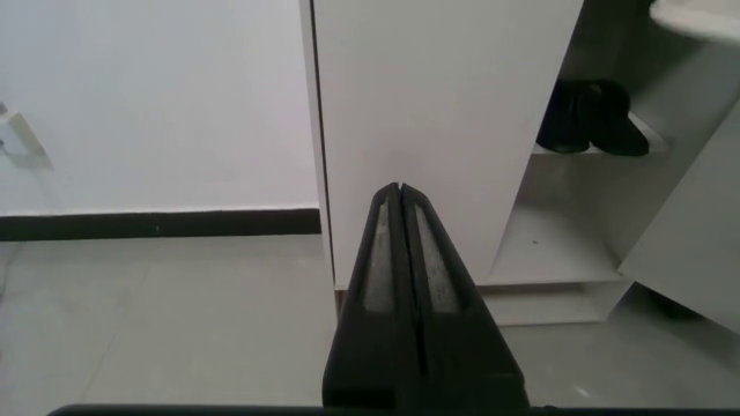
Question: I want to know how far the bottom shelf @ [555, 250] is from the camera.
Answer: 723 mm

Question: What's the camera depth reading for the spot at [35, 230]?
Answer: 898 mm

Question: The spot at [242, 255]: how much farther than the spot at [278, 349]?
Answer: 158 mm

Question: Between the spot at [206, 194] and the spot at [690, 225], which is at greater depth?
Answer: The spot at [206, 194]

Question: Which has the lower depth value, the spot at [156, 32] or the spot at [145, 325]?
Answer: The spot at [156, 32]

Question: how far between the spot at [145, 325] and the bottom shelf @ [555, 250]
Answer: 828 mm

